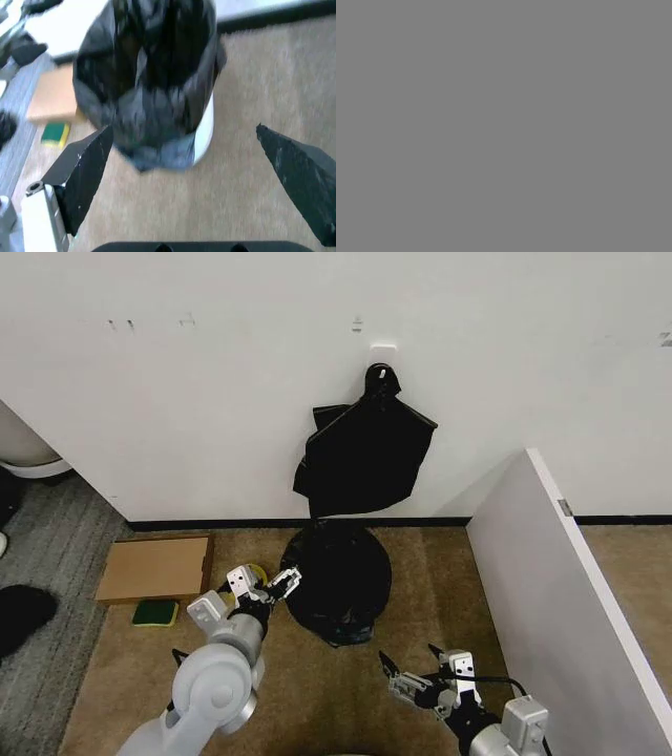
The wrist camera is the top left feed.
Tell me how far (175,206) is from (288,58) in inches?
17.80

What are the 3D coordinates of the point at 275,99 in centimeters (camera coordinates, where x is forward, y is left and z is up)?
(46.5, -29.4, 5.4)

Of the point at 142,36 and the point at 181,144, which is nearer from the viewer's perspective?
the point at 181,144

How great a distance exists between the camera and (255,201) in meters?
0.399

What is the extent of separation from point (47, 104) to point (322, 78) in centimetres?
93.4

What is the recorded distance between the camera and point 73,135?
2.215 ft

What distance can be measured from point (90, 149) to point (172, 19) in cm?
33.2

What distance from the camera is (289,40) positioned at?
0.510 m

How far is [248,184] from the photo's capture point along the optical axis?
41.5cm

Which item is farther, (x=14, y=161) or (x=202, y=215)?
(x=14, y=161)

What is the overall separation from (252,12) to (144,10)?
360mm

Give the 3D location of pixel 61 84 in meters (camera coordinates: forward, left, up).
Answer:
(0.711, 0.449, 0.132)

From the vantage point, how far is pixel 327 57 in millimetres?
461

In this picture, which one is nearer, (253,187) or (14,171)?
(253,187)

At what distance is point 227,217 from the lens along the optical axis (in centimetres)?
40.6

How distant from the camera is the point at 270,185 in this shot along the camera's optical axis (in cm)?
40.0

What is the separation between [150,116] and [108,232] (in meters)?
0.375

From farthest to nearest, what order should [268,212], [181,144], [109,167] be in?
[109,167]
[268,212]
[181,144]

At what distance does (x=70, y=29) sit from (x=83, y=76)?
0.493 meters

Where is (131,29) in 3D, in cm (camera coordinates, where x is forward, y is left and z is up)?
(38.2, 8.2, 16.2)

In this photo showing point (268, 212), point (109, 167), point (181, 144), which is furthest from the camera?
point (109, 167)

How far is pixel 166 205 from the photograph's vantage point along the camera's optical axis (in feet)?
1.514

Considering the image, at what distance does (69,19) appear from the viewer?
653 millimetres
